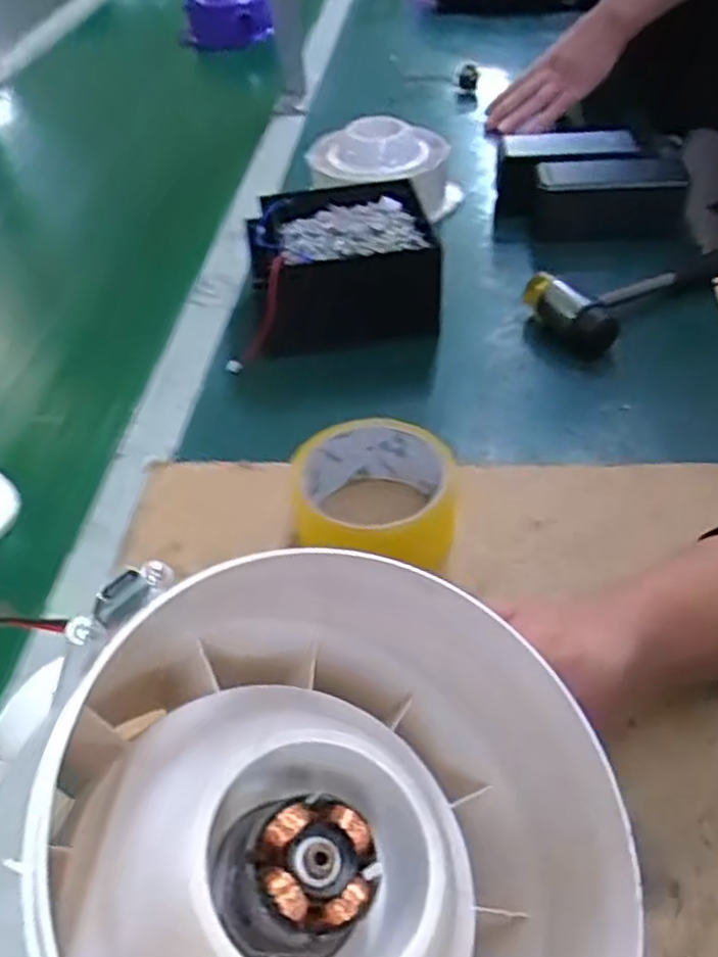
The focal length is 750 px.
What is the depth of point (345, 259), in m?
0.560
